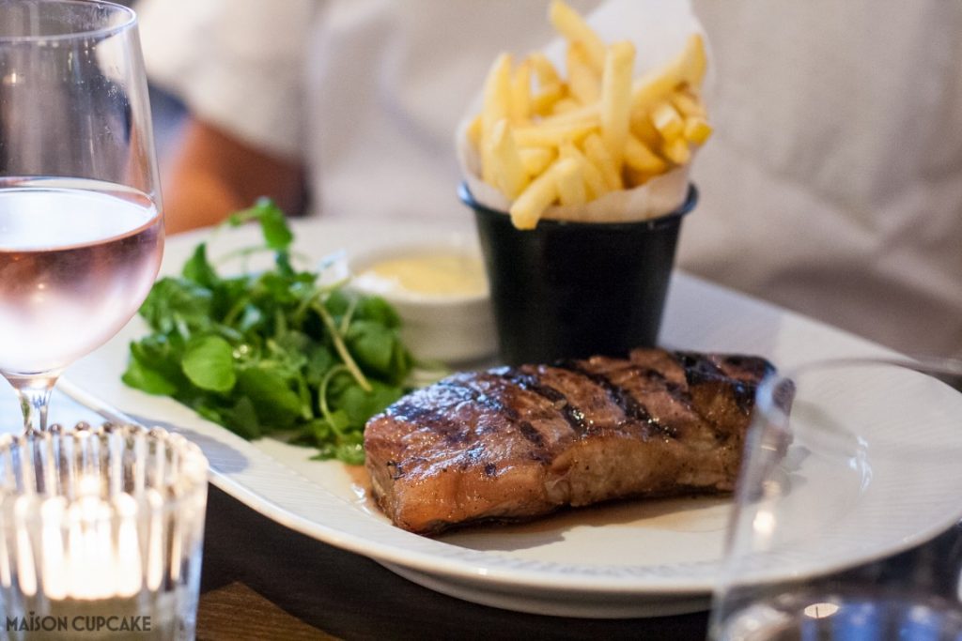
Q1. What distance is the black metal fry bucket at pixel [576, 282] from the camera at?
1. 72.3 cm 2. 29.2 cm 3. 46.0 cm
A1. 1

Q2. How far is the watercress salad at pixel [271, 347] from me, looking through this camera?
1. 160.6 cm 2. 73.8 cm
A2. 2

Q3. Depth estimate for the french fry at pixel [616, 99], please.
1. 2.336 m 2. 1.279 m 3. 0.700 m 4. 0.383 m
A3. 3

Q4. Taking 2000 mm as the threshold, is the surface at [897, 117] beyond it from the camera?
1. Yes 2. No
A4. 2

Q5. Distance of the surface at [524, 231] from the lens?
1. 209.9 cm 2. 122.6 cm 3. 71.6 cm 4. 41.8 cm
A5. 3

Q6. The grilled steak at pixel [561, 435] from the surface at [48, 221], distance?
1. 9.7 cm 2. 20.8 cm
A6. 2

